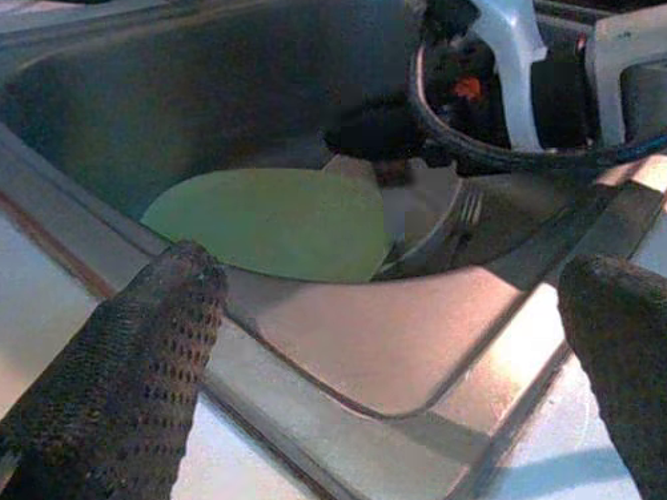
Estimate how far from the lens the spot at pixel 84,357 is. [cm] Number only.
6.8
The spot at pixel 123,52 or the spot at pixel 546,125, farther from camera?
spot at pixel 123,52
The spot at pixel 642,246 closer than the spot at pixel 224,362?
no
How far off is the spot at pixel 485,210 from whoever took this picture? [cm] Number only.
41.8
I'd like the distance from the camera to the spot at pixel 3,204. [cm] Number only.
22.8
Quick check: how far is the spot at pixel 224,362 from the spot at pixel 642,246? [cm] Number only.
17.0
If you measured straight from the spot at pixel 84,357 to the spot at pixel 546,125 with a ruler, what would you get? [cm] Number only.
21.6
